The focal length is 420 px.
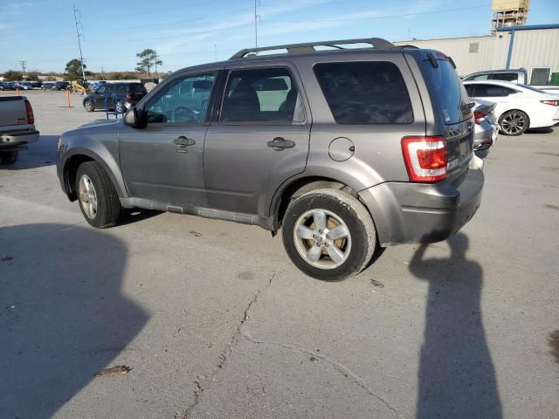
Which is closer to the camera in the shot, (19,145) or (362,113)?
(362,113)

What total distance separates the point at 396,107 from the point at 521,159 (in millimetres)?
7133

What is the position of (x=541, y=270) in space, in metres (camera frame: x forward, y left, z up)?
(3.78, -2.37, -0.55)

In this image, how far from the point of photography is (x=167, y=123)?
432 cm

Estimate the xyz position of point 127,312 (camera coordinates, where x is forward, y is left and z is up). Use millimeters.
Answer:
(3221, 1173, -790)

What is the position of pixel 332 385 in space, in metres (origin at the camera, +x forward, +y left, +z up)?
(2.41, -0.30, -1.01)

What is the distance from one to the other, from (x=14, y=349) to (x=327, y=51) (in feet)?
10.5

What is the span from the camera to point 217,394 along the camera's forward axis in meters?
2.36

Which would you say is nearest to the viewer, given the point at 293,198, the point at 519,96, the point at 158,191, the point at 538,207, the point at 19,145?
the point at 293,198

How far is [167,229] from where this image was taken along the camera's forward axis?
16.5 feet

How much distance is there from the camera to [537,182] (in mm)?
6938

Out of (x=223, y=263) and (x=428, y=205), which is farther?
(x=223, y=263)

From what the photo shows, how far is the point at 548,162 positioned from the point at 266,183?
7.38 metres

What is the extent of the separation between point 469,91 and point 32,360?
42.0 ft

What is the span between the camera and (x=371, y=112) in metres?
3.25

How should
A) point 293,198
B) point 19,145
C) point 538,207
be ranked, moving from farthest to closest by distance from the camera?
point 19,145
point 538,207
point 293,198

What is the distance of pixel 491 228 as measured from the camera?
4836 mm

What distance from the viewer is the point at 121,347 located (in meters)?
2.79

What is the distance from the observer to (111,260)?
13.6 ft

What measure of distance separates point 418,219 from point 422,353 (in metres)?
0.99

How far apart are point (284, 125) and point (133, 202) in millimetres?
2140

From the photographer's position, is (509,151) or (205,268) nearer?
(205,268)

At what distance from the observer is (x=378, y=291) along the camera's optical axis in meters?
3.45
